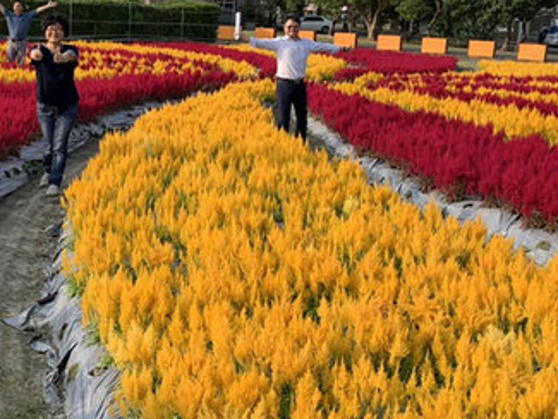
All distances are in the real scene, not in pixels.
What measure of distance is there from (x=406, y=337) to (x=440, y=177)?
525 centimetres

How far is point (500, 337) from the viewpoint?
5.03 metres

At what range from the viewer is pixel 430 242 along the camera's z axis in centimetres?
655

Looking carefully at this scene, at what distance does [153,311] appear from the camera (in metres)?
4.96

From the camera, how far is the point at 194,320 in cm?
470

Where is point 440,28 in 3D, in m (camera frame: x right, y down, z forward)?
(8.49, -9.72, 50.69)

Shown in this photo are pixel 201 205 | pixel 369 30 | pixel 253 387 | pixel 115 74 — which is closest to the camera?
pixel 253 387

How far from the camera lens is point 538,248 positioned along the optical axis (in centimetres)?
828

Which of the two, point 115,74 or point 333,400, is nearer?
point 333,400

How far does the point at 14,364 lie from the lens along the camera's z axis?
5481mm

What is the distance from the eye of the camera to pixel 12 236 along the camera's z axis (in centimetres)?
803

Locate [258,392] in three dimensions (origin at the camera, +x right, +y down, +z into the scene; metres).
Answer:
(-0.09, 0.76, 3.95)

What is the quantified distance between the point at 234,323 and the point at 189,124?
682cm

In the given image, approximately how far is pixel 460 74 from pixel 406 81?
5.53m

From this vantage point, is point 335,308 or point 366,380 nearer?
point 366,380

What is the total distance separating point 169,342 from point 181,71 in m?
15.5

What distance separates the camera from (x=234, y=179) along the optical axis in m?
8.29

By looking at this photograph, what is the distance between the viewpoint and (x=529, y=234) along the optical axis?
8.69 meters

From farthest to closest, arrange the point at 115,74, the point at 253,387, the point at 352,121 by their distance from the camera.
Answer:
the point at 115,74 > the point at 352,121 > the point at 253,387

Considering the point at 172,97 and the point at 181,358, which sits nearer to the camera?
the point at 181,358

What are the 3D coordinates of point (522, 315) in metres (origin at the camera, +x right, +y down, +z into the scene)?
(1.34, 0.58, 5.50)

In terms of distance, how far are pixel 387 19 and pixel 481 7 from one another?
11.4 meters

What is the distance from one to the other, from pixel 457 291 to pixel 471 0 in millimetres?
45403
